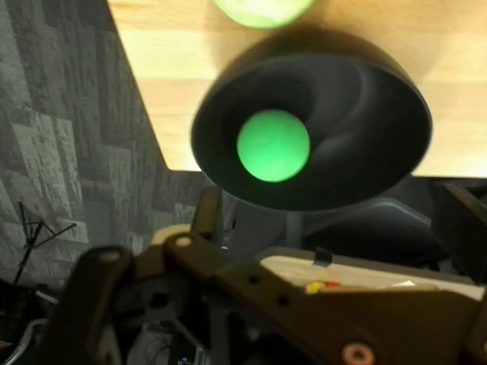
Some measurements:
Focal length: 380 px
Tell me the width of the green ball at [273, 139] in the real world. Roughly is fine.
57 mm
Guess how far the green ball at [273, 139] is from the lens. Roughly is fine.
289 mm
